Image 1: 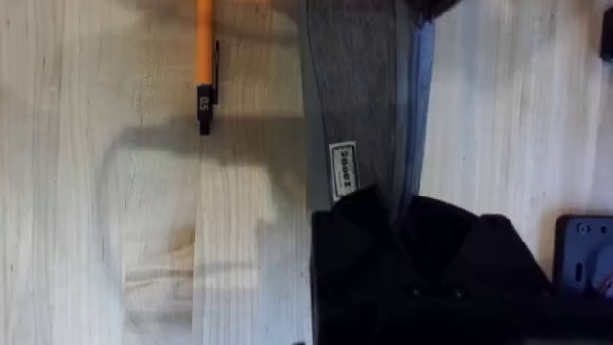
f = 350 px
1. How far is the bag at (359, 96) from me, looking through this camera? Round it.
roughly 19 centimetres
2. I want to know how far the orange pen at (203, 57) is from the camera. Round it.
roughly 24 centimetres
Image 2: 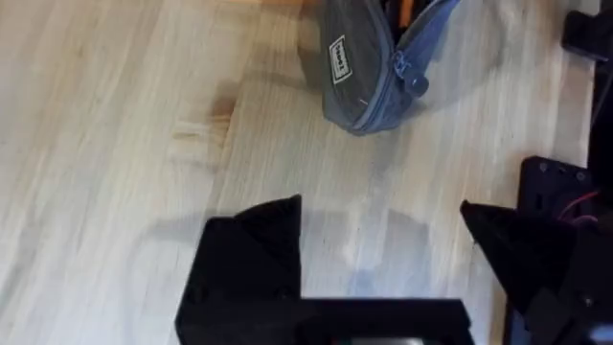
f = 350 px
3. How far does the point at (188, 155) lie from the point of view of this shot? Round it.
roughly 32 centimetres
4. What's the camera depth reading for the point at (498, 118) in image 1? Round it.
roughly 28 centimetres
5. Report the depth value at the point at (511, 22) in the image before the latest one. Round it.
roughly 28 centimetres
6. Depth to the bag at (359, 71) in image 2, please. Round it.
roughly 28 centimetres
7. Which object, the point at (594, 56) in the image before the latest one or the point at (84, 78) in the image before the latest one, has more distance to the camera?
the point at (594, 56) in the image before the latest one
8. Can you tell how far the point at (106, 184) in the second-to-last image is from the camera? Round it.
roughly 24 centimetres
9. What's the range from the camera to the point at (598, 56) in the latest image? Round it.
roughly 37 centimetres
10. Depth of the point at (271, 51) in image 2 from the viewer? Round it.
roughly 34 centimetres
